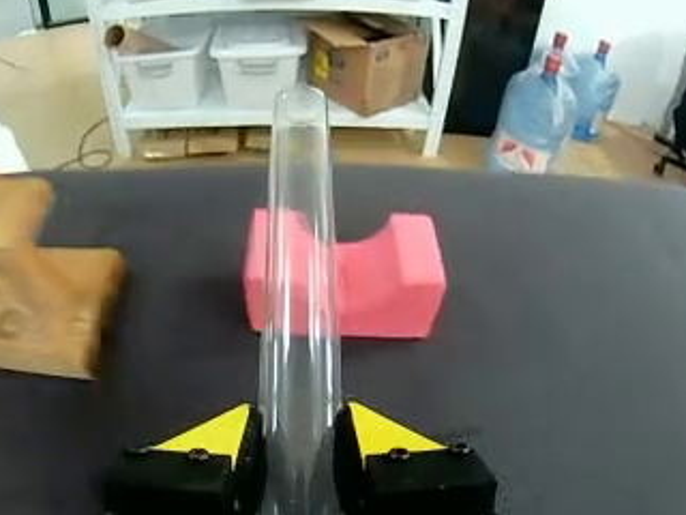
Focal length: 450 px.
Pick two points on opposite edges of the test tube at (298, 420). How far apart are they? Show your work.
True span ≈ 1.7 cm
Endpoints: (262, 420), (333, 420)
Apparent span = 333 - 262 = 71 px
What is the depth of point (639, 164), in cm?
173.2
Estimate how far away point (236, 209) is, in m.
0.258
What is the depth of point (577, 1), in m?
1.553
